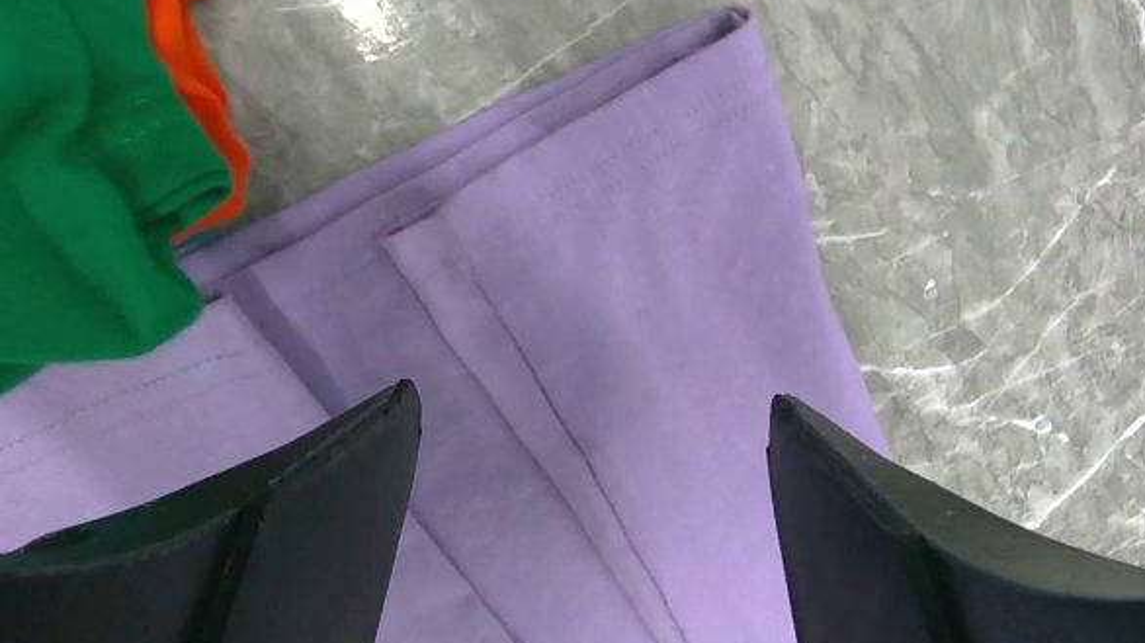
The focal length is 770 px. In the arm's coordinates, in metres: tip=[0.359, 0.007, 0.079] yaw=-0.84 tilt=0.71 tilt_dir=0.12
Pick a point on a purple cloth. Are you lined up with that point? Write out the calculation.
Purple cloth: pixel (583, 268)
Going straight down, the gripper lands at: (495, 315)
Error right in the picture ≈ 0.023 m
Error up in the picture ≈ 0.011 m
Picture right, in the arm's axes = (cos(yaw), sin(yaw)) = (cos(-0.84), sin(-0.84)) = (0.667, -0.745)
Picture up, in the arm's axes = (-sin(yaw), cos(yaw)) = (0.745, 0.667)
Move = error right * picture right + error up * picture up = 0.023 * (0.667, -0.745) + 0.011 * (0.745, 0.667) = (0.024, -0.010) m
Target = tip + move = (0.359, 0.007) + (0.024, -0.010) = (0.383, -0.003) m
Length of the move = sqrt(0.024^2 + (-0.010)^2) = 0.026 m
Lined up (within 0.02 m)? 0.026 >= 0.02, so no
